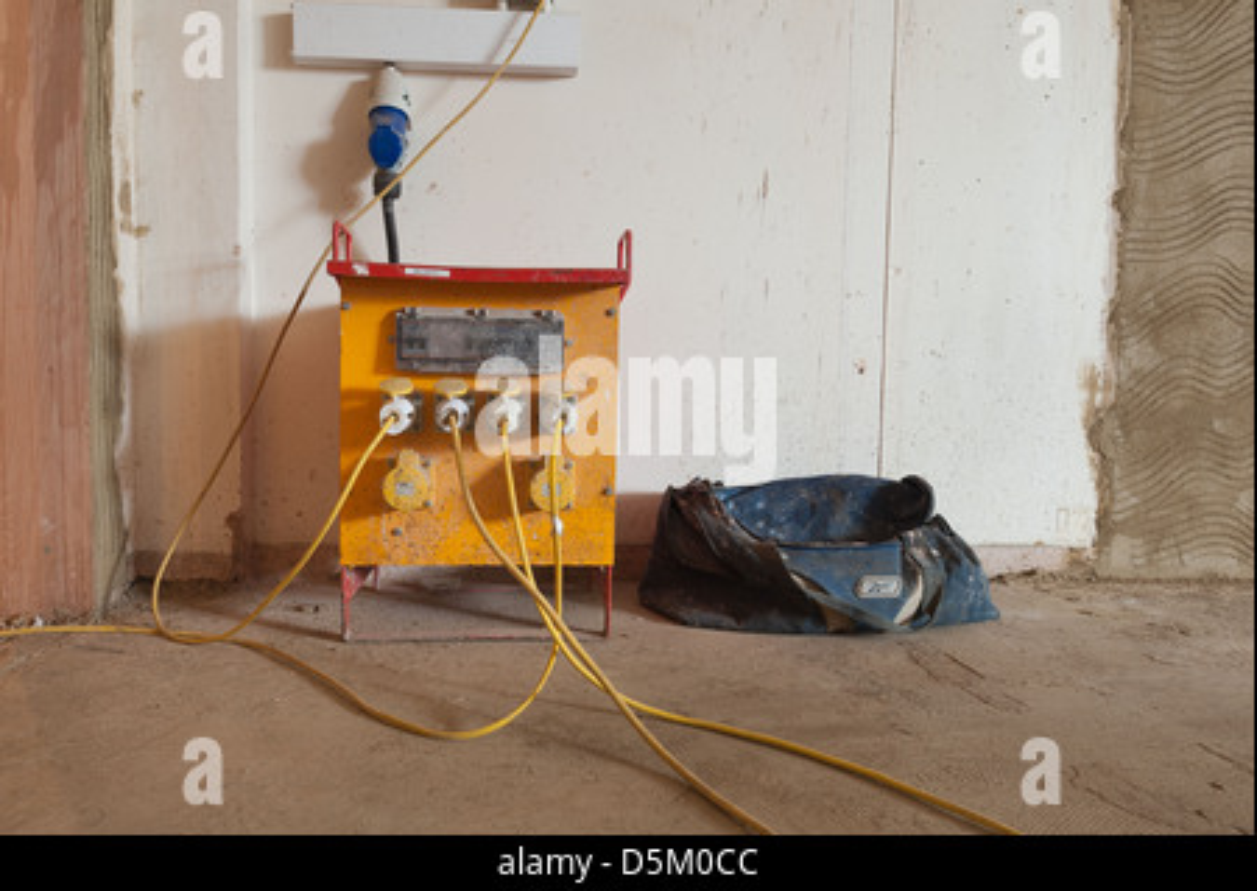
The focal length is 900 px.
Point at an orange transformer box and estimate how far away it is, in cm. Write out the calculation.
Location: (476, 392)
Edges: (350, 638), (506, 269)
Apparent size = sqrt((506 - 350)^2 + (638 - 269)^2) = 401 px
Physical size: about 56.6 cm
Depth = focal length * physical size / apparent size = 900 * 56.6 / 401 = 127.0 cm
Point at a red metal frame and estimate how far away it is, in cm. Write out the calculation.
Location: (479, 272)
Edges: (328, 263), (632, 275)
Apparent size = sqrt((632 - 328)^2 + (275 - 263)^2) = 304 px
Physical size: about 41.2 cm
Depth = focal length * physical size / apparent size = 900 * 41.2 / 304 = 122.0 cm
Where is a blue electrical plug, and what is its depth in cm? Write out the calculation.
Location: (389, 121)
Edges: (389, 171), (392, 65)
Apparent size = sqrt((392 - 389)^2 + (171 - 65)^2) = 106 px
Physical size: about 17.8 cm
Depth = focal length * physical size / apparent size = 900 * 17.8 / 106 = 151.1 cm
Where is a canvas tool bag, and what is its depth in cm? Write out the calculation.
Location: (814, 560)
Edges: (652, 551), (981, 568)
Apparent size = sqrt((981 - 652)^2 + (568 - 551)^2) = 329 px
Physical size: about 52.1 cm
Depth = focal length * physical size / apparent size = 900 * 52.1 / 329 = 142.5 cm
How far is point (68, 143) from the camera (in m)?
1.349
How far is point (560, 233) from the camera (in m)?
1.632
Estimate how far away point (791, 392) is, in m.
1.686
